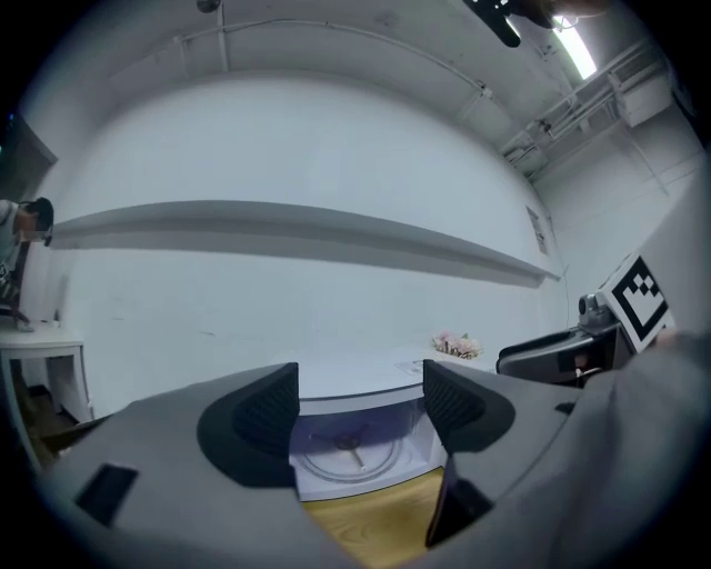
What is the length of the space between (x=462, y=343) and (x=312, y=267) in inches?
24.80

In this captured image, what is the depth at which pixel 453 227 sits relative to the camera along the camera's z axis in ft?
2.61

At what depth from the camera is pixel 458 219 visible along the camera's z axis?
0.82 metres

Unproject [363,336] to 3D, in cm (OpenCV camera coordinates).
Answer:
(2.5, 23.8, 72.1)

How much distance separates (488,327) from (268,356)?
1.30 meters

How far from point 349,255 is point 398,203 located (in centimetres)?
32.8

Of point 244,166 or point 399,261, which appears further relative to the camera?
point 399,261

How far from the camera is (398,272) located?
835 millimetres

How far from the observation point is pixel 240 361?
55.5cm

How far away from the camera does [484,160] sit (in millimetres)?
1193

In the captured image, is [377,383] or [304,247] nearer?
[377,383]

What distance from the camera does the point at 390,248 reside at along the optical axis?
851 mm

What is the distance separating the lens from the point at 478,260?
3.446 feet

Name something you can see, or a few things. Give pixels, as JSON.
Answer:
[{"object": "plate", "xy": [353, 455]}]

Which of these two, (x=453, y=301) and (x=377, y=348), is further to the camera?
(x=453, y=301)

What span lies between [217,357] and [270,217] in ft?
2.07

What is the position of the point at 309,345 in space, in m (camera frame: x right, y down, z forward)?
(-0.200, 0.257, 0.649)

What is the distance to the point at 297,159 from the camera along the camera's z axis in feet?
2.03
